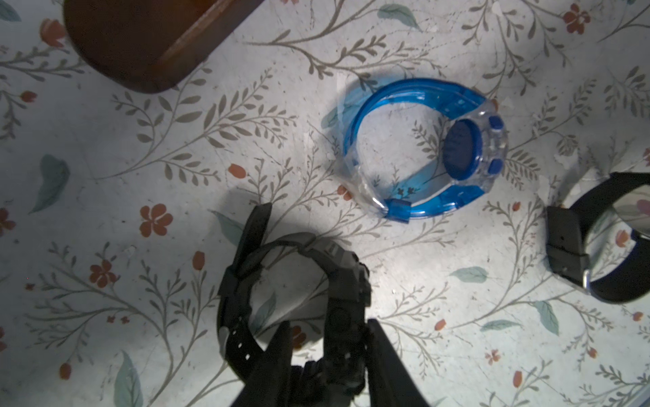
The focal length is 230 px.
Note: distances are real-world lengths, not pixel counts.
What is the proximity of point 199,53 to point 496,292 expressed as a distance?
21.4 cm

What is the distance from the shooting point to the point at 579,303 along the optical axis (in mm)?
157

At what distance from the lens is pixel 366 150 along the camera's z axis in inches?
5.14

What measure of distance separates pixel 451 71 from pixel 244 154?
12.9 centimetres

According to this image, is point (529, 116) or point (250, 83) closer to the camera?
point (250, 83)

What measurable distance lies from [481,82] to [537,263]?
4.58 inches

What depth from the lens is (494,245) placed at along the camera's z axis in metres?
0.146

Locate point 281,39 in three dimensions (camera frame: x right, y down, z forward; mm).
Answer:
(-23, -81, 121)

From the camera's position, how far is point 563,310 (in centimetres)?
15.6

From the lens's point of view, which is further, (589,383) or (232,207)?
(589,383)

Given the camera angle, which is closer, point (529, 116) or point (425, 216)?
point (425, 216)

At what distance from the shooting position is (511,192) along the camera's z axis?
146 millimetres

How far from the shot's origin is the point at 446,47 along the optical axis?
0.134 m

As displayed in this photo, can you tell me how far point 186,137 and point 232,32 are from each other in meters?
0.056

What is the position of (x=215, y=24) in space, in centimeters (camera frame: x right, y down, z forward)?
(-5.1, -7.7, 10.5)

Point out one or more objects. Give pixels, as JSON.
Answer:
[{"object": "chunky black sport watch", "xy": [337, 278]}]

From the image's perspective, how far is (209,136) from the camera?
0.118 m

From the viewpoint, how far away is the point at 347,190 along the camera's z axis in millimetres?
122
